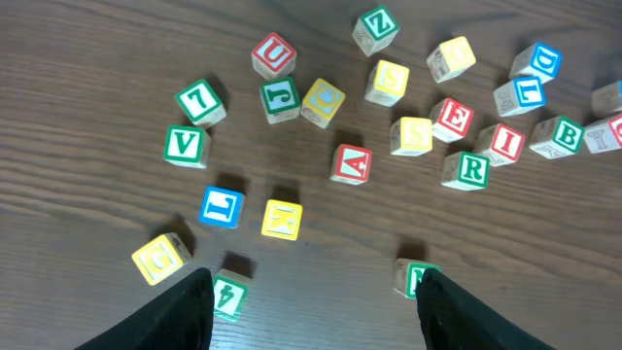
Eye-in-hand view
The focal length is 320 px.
(1) Suppose the robot spins its wrist half a turn around the camera's viewing axis. Would the cube at column 556, row 140 then appear right or left of the yellow block at column 284, row 213?
Solution: left
(2) Going to the cube at column 556, row 140 and then back again, does the gripper move leftward first, in the camera's view?
Solution: no
